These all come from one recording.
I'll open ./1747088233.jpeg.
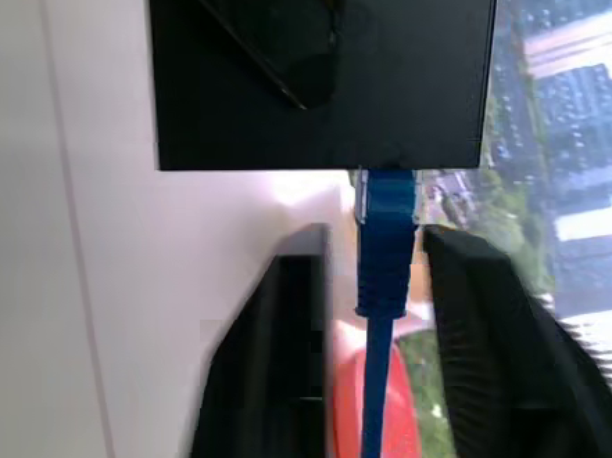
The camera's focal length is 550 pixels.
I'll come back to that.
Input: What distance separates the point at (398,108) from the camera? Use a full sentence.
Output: Looking through the camera, the point at (398,108) is about 9.4 cm away.
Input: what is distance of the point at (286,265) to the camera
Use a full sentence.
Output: The camera is separated from the point at (286,265) by 8.2 cm.
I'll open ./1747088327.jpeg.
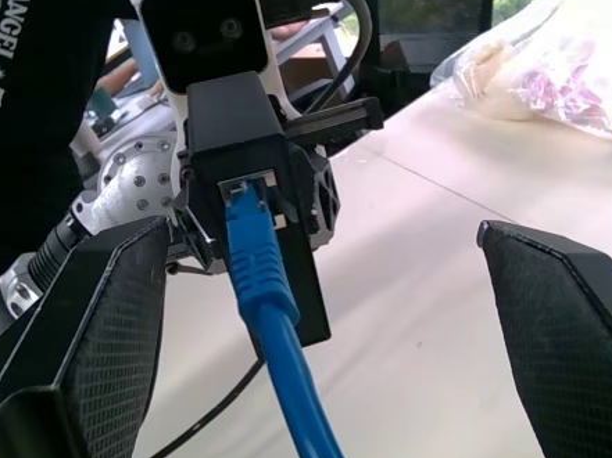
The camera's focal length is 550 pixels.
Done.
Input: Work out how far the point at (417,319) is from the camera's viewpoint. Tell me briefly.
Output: The depth at the point at (417,319) is 41.0 cm.
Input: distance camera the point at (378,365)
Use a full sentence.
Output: The camera is separated from the point at (378,365) by 38.9 cm.
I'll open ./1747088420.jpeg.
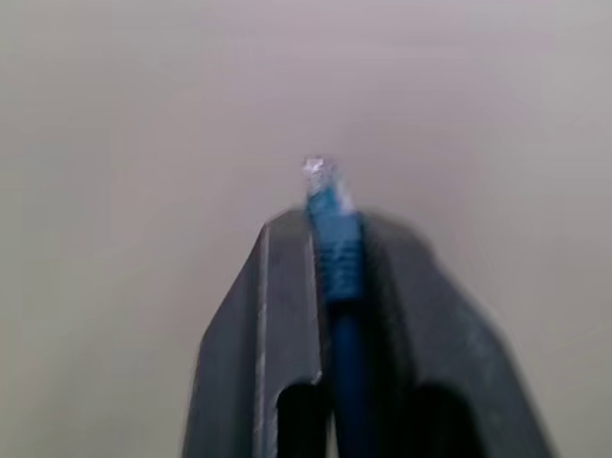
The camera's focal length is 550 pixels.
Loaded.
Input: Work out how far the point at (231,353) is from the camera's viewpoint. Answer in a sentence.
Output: The distance between the camera and the point at (231,353) comes out to 6.4 cm.
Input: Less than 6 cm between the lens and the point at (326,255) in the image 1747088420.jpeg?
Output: no
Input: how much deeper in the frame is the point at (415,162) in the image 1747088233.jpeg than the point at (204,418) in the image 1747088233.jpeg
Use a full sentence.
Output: The depth of the point at (415,162) in the image 1747088233.jpeg exceeds that of the point at (204,418) in the image 1747088233.jpeg by 3.3 cm.
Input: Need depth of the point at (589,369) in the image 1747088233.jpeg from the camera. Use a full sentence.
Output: From where the picture was taken, the point at (589,369) in the image 1747088233.jpeg is about 6.8 cm away.
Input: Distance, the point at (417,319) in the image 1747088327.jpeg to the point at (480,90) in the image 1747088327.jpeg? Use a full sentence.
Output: The direct distance between the point at (417,319) in the image 1747088327.jpeg and the point at (480,90) in the image 1747088327.jpeg works out to 28.7 cm.
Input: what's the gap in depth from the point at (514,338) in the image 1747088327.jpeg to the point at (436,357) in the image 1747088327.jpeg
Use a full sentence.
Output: How much farther the point at (436,357) in the image 1747088327.jpeg is than the point at (514,338) in the image 1747088327.jpeg from the camera: 27.8 cm.
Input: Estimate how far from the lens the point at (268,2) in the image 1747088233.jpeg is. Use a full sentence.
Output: The distance between the camera and the point at (268,2) in the image 1747088233.jpeg comes out to 8.2 cm.
